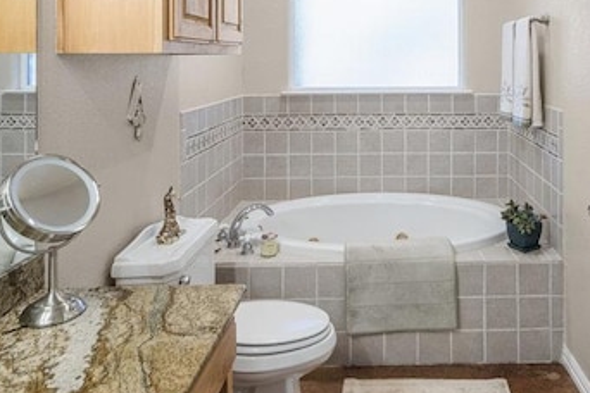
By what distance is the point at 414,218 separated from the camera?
4.34m

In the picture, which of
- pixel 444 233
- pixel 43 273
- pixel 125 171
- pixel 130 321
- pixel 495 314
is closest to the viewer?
pixel 130 321

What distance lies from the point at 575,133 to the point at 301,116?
2.07m

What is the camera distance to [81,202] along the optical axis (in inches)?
65.9

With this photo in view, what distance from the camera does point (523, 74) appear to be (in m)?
3.35

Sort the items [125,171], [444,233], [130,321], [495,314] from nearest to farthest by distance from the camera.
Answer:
[130,321], [125,171], [495,314], [444,233]

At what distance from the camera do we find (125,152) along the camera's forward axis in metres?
2.53

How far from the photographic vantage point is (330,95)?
14.8ft

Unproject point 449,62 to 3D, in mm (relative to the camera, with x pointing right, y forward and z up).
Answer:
(1018, 4490, 882)

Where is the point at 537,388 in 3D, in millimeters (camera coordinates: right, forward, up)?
(1029, 2862, -819)

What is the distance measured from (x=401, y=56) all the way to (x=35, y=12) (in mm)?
3027

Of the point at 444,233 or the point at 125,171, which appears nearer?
the point at 125,171

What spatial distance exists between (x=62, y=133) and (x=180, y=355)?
984mm

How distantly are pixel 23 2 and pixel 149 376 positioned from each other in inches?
42.1

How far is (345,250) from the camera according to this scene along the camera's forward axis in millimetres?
3271

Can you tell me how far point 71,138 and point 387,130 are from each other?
268cm

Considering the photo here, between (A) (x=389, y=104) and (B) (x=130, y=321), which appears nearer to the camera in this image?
(B) (x=130, y=321)

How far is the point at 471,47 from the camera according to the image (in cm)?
436

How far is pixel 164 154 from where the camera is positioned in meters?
2.96

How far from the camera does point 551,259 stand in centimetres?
310

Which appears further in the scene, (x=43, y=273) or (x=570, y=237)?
(x=570, y=237)

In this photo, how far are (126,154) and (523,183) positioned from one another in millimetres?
2356

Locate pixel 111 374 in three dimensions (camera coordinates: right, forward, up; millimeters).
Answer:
(-302, 1221, -299)
